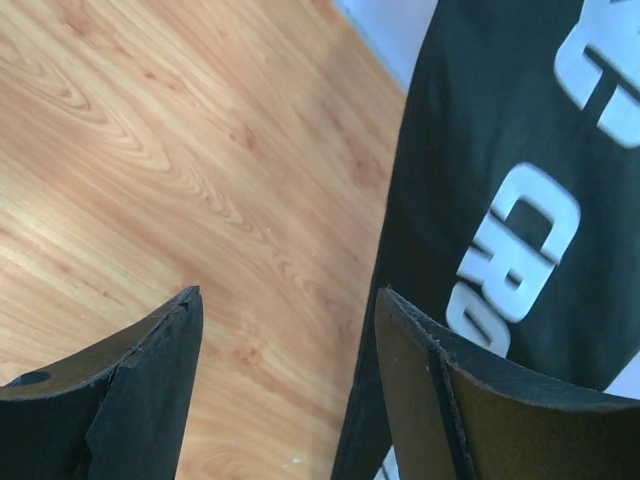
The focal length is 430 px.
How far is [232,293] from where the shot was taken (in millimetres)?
423

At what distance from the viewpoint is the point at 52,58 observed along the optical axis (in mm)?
343

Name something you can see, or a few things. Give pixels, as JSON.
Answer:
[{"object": "bag", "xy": [541, 150]}]

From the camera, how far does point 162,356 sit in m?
0.097

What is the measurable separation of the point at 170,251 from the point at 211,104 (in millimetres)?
156

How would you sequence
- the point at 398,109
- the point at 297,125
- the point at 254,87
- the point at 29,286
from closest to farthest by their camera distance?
1. the point at 29,286
2. the point at 254,87
3. the point at 297,125
4. the point at 398,109

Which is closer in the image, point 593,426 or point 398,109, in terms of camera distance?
point 593,426

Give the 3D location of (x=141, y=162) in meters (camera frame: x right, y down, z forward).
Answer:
(-0.161, -0.070, 0.380)

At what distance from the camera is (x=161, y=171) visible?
1.282 ft

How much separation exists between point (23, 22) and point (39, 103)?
0.067 meters

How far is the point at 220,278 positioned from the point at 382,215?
24.6 cm

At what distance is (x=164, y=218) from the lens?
0.388 meters

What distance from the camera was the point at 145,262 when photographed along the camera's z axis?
372 mm

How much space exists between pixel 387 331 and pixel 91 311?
29.6 centimetres

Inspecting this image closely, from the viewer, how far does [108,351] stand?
0.283 feet

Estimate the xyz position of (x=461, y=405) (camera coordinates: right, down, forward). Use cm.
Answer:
(2.4, 2.9, 7.6)

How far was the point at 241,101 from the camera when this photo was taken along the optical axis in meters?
0.455

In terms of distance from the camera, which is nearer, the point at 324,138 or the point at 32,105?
the point at 32,105
